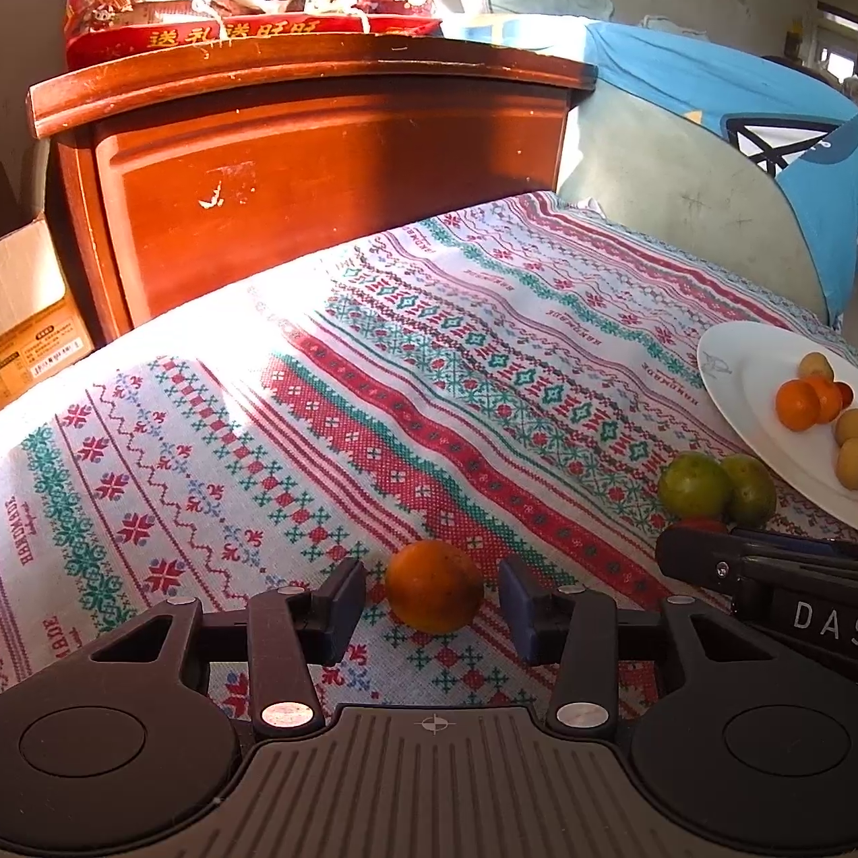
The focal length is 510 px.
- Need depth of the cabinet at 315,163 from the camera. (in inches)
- About 10.9 inches from the camera.
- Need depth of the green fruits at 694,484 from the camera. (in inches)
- About 7.2 inches from the camera.
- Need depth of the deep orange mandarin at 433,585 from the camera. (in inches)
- About 5.6 inches from the camera.
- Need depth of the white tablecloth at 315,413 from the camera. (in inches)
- About 8.8 inches from the camera.
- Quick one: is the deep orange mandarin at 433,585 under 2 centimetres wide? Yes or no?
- no
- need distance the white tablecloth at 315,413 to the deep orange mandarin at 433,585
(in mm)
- ~113 millimetres
